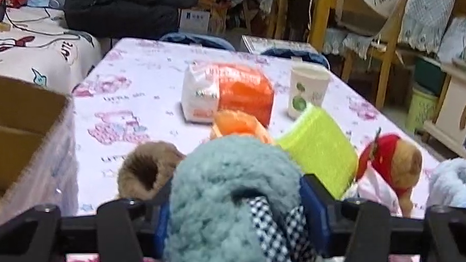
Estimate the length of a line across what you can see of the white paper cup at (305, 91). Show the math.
Actual size ≈ 5.3 cm
Opposite edges: (289, 90), (325, 93)
Apparent size = √((325 - 289)² + (93 - 90)²) = 36 px
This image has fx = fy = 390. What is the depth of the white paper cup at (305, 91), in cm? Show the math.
Depth = focal length · actual size / apparent size = 390 · 5.3 / 36 = 57.4 cm
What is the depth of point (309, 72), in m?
0.577
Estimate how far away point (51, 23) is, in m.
1.347
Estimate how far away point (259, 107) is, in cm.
51.0
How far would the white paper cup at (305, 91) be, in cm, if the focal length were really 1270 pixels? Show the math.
Depth = focal length · actual size / apparent size = 1270 · 5.3 / 36 = 187.0 cm
